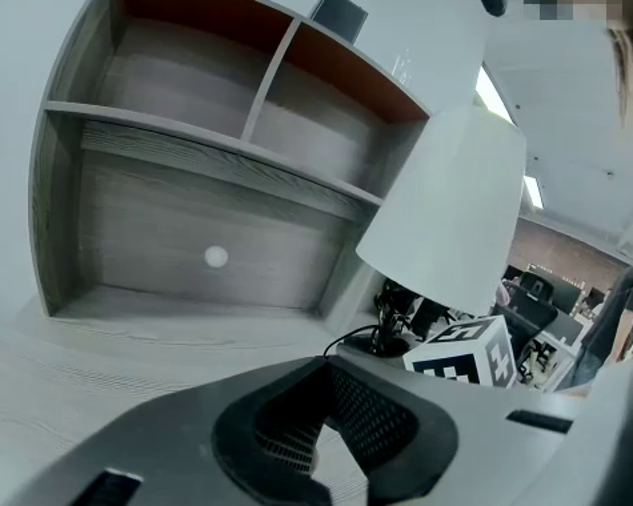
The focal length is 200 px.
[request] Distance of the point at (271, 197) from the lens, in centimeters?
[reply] 41.9 cm.
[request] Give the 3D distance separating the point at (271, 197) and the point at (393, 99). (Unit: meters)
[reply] 0.320 m.
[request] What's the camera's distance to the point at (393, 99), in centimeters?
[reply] 32.5 cm.
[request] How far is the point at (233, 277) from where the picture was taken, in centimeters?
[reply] 44.8 cm.
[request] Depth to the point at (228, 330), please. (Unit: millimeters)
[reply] 374 mm.
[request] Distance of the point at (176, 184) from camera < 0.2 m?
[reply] No.
